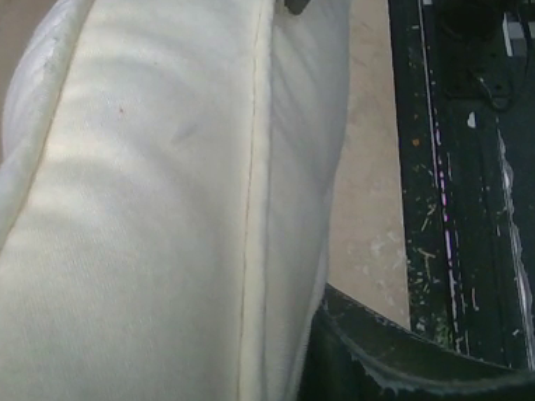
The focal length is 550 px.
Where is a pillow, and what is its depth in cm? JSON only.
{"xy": [156, 216], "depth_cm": 7.6}
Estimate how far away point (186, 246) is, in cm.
7.5
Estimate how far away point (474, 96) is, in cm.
58.9
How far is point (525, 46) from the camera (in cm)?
59.9
